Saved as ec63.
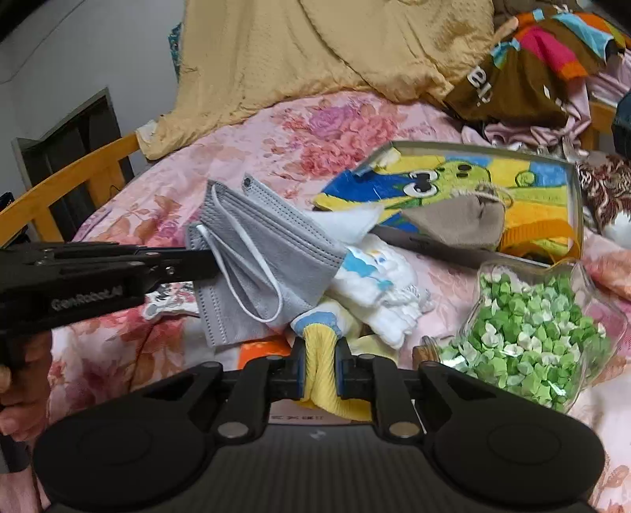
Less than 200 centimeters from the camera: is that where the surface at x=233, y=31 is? yes
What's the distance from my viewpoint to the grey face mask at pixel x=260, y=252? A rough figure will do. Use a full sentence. The range from the camera to the grey face mask at pixel x=260, y=252 is 16 centimeters.
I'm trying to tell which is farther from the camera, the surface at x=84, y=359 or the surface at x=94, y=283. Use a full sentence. Out of the surface at x=84, y=359 and the surface at x=94, y=283, the one further from the camera is the surface at x=84, y=359.
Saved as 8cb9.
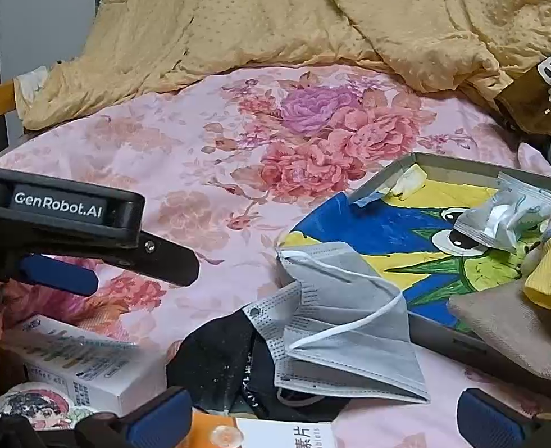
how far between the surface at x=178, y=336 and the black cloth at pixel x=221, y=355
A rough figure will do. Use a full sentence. The actual distance between the surface at x=178, y=336 and the black cloth at pixel x=221, y=355 is close to 4 centimeters.
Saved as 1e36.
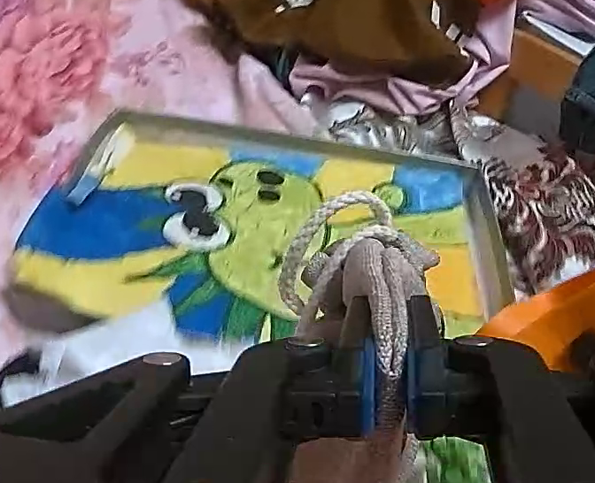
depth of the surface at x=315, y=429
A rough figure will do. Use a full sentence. Relative to the camera, the surface at x=315, y=429 sits at a depth of 10 centimeters.
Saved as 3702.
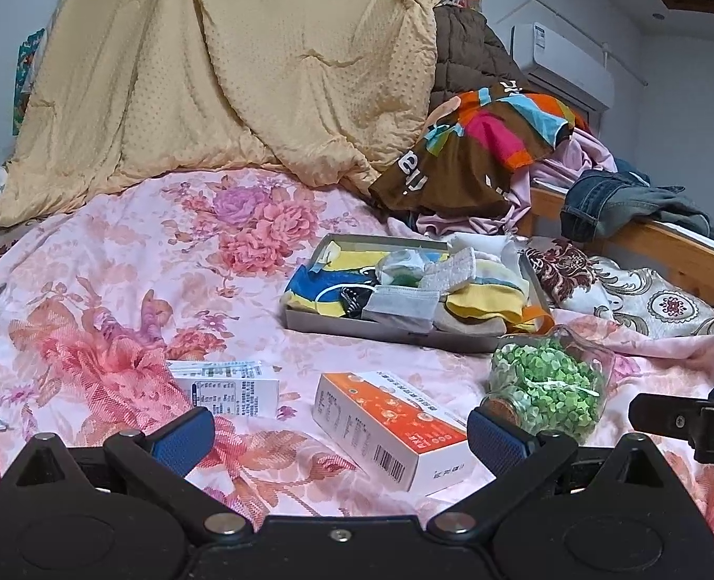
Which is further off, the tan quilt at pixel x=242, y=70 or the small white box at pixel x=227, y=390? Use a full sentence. Of the two, the tan quilt at pixel x=242, y=70 and the small white box at pixel x=227, y=390, the farther is the tan quilt.
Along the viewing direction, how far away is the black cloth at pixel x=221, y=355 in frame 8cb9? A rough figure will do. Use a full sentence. From the lens, the black cloth at pixel x=221, y=355 in frame 8cb9 is about 25 centimeters away.
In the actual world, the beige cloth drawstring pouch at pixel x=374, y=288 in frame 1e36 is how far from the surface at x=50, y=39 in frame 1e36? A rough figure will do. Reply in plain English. Straight-line distance, the beige cloth drawstring pouch at pixel x=374, y=288 in frame 1e36 to the surface at x=50, y=39 in frame 1e36: 65 centimeters.
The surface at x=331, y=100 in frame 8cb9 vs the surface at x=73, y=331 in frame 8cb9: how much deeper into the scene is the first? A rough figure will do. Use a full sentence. The depth of the surface at x=331, y=100 in frame 8cb9 exceeds that of the surface at x=73, y=331 in frame 8cb9 by 42 centimeters.
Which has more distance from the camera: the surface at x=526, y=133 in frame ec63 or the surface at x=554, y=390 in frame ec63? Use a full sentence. Of the surface at x=554, y=390 in frame ec63 and the surface at x=526, y=133 in frame ec63, the more remote from the camera is the surface at x=526, y=133 in frame ec63.
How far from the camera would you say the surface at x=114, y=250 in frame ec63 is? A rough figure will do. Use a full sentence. The distance from the camera to the surface at x=114, y=250 in frame ec63 comes out to 14 centimeters.
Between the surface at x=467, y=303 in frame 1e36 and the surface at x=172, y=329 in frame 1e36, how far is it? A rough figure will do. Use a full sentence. The segment joining the surface at x=172, y=329 in frame 1e36 and the surface at x=467, y=303 in frame 1e36 has a length of 24 centimeters.
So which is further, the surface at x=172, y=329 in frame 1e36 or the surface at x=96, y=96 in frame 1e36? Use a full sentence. Out of the surface at x=172, y=329 in frame 1e36 and the surface at x=96, y=96 in frame 1e36, the one further from the camera is the surface at x=96, y=96 in frame 1e36.
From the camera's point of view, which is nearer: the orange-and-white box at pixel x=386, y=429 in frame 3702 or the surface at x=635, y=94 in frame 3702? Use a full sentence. Between the orange-and-white box at pixel x=386, y=429 in frame 3702 and the surface at x=635, y=94 in frame 3702, the lens is nearest to the orange-and-white box at pixel x=386, y=429 in frame 3702.
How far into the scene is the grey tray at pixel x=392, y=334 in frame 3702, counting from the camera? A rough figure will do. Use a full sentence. The range from the camera to the grey tray at pixel x=392, y=334 in frame 3702 is 46 centimeters.
